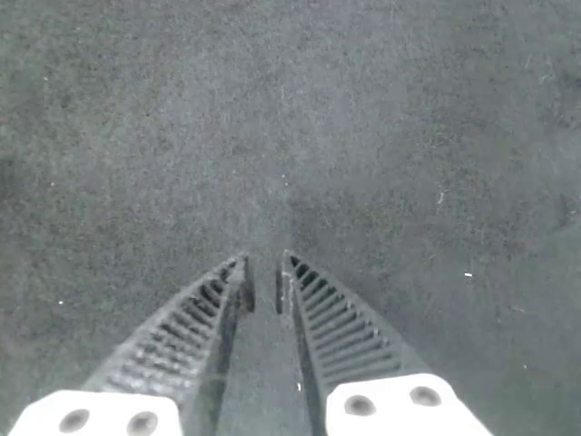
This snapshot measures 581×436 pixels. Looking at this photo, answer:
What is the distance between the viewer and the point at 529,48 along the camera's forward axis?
6.53 inches

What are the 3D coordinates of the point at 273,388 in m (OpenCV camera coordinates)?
(-0.004, 0.064, 0.150)

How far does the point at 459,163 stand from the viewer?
6.31 inches

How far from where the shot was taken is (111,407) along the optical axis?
0.07 m

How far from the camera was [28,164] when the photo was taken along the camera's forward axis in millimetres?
154

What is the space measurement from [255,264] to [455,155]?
88 millimetres

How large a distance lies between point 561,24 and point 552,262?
0.320ft

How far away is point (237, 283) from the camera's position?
0.11 meters

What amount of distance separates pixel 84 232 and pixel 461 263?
14.1 centimetres

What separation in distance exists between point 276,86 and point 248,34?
2.4cm

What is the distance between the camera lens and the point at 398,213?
15.8 centimetres

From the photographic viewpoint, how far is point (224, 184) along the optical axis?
0.16 meters

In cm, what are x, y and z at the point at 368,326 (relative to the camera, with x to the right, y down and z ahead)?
(1.9, 2.7, 9.7)

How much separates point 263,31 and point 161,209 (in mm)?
80

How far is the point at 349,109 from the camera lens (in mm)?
161

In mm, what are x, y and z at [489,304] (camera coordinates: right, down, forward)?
(77, 35, 156)

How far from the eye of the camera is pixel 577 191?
161 millimetres

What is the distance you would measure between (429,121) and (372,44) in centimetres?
3.8
